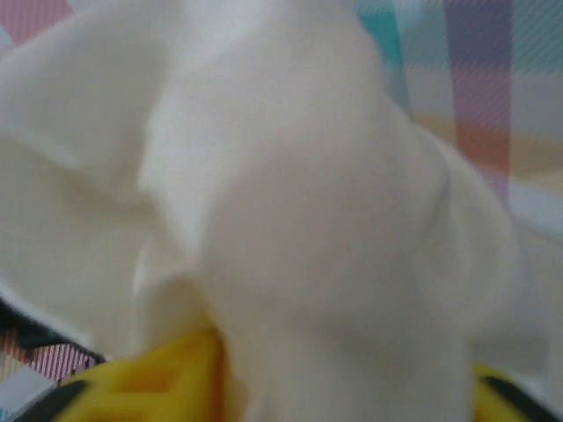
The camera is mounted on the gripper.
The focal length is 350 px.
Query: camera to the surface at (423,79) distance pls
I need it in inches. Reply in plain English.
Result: Along the camera's viewing axis, the surface at (423,79) is 21.7 inches out.
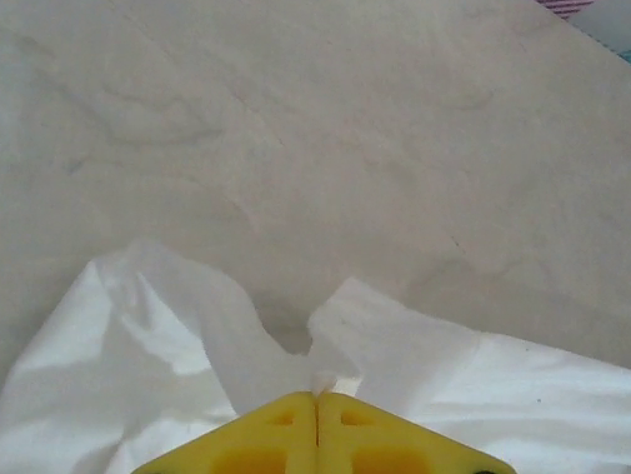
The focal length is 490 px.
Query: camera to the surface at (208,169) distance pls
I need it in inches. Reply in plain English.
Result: Along the camera's viewing axis, the surface at (208,169) is 11.3 inches out.
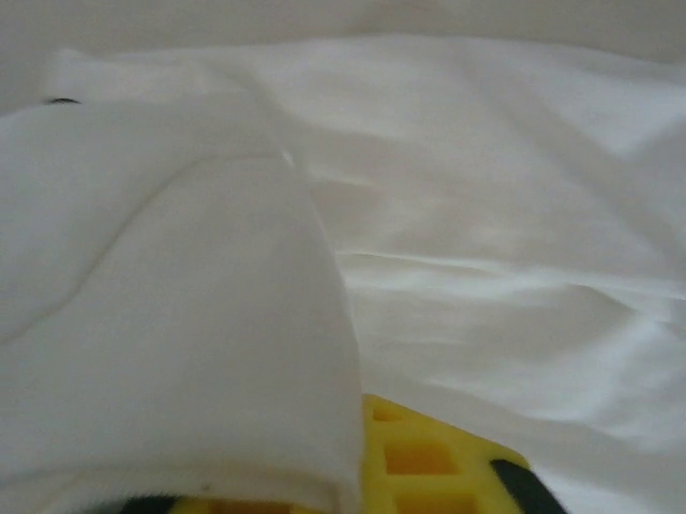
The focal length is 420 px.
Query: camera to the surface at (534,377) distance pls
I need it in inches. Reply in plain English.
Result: Along the camera's viewing axis, the surface at (534,377) is 8.1 inches out.
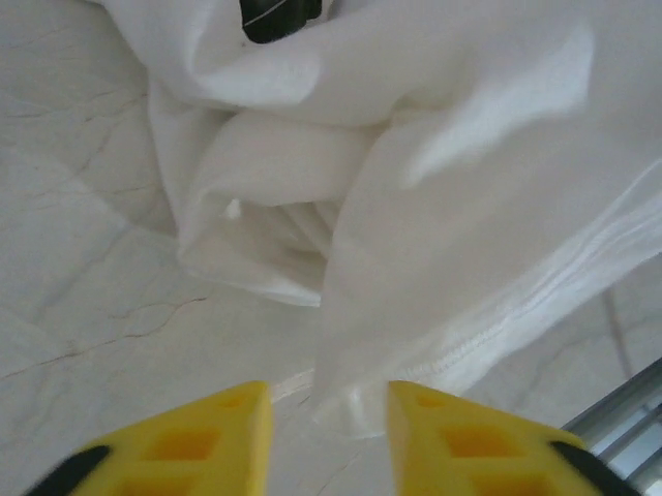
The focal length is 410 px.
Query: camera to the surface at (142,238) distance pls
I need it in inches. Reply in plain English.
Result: Along the camera's viewing axis, the surface at (142,238) is 6.2 inches out.
